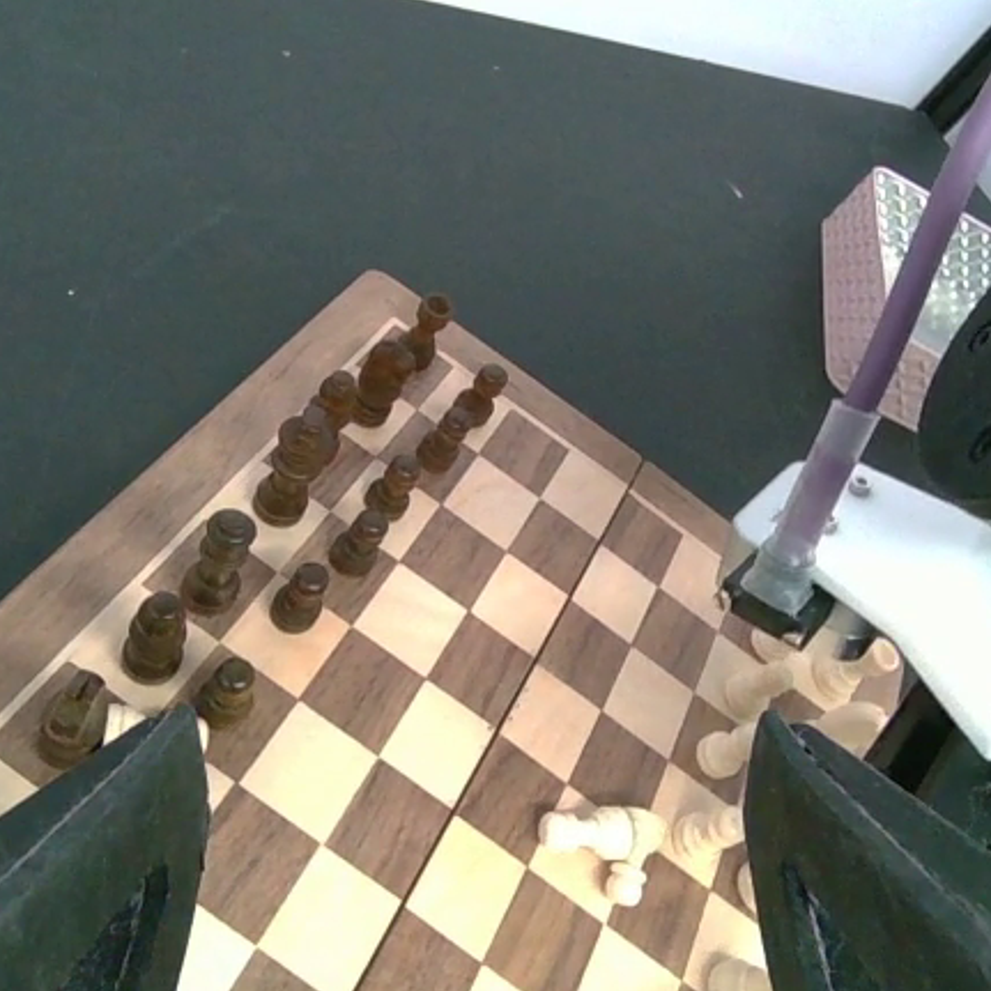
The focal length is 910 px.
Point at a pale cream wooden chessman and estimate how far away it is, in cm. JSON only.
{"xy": [621, 833], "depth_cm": 27.7}
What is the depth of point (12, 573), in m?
0.285
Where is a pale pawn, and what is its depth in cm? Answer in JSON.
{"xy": [750, 693], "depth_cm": 33.1}
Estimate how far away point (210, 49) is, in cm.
46.1
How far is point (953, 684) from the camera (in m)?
0.193
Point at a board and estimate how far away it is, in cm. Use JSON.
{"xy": [525, 661], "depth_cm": 31.3}
